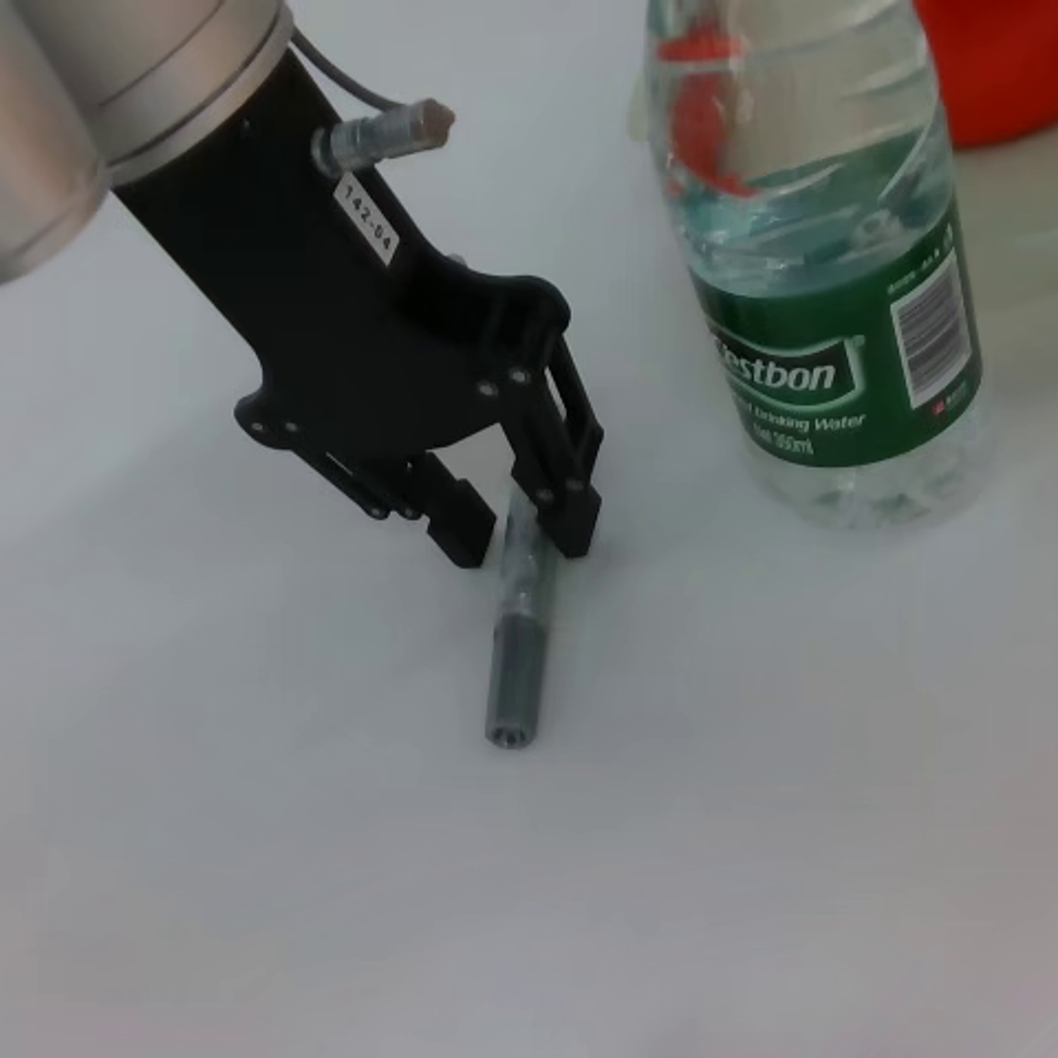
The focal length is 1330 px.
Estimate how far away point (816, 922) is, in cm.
26.4
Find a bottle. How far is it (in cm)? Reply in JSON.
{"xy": [796, 126], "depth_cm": 24.8}
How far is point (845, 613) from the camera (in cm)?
30.9
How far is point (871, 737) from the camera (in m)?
0.286
